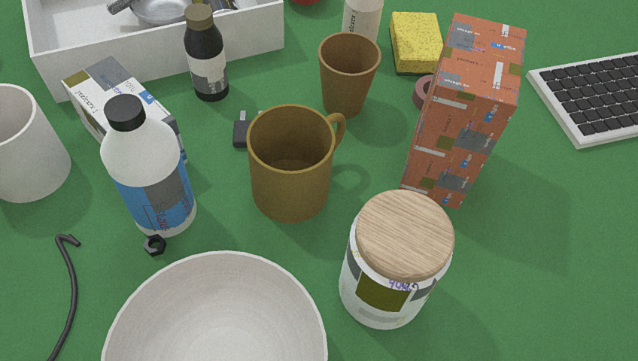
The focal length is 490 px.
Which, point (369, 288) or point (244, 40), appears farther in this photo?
point (244, 40)

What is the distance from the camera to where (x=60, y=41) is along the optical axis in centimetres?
66.3

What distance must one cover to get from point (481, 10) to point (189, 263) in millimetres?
588

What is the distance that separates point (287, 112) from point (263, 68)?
0.586ft

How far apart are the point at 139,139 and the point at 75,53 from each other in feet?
0.762

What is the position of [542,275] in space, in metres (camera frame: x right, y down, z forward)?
(0.234, 0.100, 0.516)

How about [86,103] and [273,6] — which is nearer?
[86,103]

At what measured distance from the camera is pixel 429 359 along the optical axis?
0.463 meters

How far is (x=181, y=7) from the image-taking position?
0.710m

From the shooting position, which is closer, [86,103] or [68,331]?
[68,331]

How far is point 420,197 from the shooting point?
16.06 inches

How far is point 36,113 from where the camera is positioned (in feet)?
1.579

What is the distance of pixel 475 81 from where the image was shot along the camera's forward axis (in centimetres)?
42.4

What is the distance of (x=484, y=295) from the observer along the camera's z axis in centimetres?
50.1

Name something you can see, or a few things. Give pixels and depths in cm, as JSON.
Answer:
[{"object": "nut", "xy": [151, 241], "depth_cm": 50.8}, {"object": "sponge", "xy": [414, 43], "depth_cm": 65.8}, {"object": "jar", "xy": [395, 258], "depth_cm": 37.6}, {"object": "box", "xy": [465, 108], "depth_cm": 43.1}]

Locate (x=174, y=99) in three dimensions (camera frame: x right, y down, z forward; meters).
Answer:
(-0.183, -0.102, 0.622)

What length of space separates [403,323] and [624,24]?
0.614 metres

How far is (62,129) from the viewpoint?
586 millimetres
